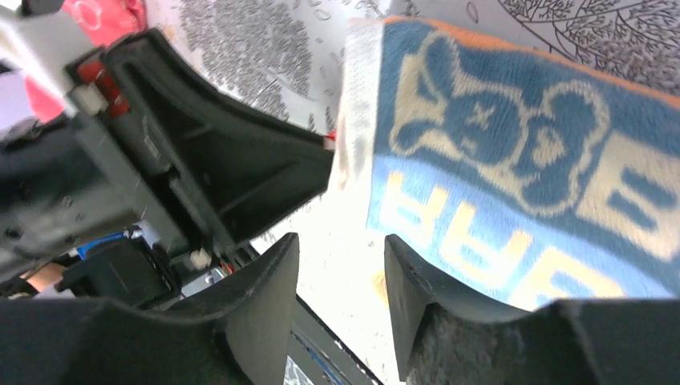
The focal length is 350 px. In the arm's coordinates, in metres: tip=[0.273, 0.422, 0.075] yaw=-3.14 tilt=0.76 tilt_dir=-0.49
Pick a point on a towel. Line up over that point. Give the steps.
Towel: at (506, 162)
Where the gripper would land: (403, 192)
Error right in the image ≈ 0.046 m
Error up in the image ≈ 0.032 m
Image right, in the arm's axes = (cos(yaw), sin(yaw)) = (cos(-3.14), sin(-3.14)) = (-1.000, -0.002)
Image up, in the arm's axes = (-sin(yaw), cos(yaw)) = (0.002, -1.000)
Move = error right × image right + error up × image up = 0.046 × (-1.000, -0.002) + 0.032 × (0.002, -1.000) = (-0.046, -0.032) m
Goal = tip + move = (0.273, 0.422) + (-0.046, -0.032) = (0.227, 0.390) m
Length of the move = √((-0.046)² + (-0.032)²) = 0.056 m
Lined up before the move (within 0.02 m)? 0.056 ≥ 0.02, so no
